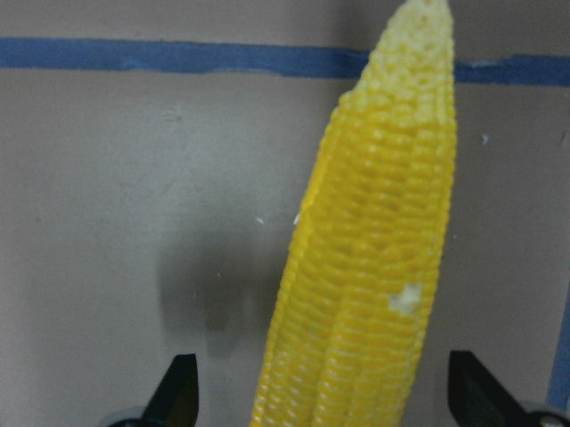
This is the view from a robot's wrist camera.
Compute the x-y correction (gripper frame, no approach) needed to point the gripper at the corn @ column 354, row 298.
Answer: right: 0.008 m, up: 0.037 m
